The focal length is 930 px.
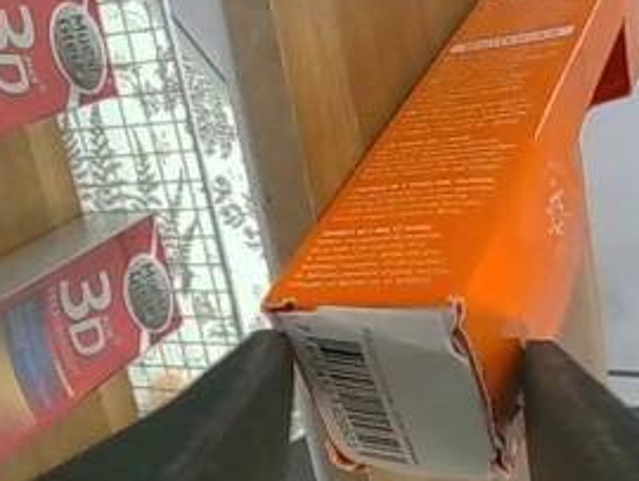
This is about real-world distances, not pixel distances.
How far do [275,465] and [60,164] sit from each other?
0.312m

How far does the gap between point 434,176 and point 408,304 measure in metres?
0.035

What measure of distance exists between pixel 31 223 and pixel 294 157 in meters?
0.285

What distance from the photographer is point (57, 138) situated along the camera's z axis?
42.6 cm

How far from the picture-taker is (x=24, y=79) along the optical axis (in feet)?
1.175

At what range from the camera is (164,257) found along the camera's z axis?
1.412 feet

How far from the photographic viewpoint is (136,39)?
495mm

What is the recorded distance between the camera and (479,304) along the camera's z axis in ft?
0.418

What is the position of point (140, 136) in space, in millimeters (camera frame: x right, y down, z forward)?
(-92, -54, 497)

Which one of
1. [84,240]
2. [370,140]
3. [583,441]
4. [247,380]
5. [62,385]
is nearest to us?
[583,441]

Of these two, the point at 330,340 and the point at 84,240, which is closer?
the point at 330,340

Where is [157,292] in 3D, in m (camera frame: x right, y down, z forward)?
(-0.072, 0.023, 0.426)

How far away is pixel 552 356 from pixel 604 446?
0.118ft

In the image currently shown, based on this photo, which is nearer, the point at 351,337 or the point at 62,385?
the point at 351,337

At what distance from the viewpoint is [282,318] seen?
0.447ft

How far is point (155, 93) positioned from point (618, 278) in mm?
378

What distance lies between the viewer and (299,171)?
0.503ft

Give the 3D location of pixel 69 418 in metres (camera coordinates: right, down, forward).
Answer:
(-0.111, 0.080, 0.429)

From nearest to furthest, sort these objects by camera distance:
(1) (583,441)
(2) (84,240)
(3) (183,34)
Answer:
(1) (583,441) < (2) (84,240) < (3) (183,34)

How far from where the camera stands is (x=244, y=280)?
573mm

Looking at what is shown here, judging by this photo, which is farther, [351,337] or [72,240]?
[72,240]

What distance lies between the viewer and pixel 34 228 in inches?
16.25
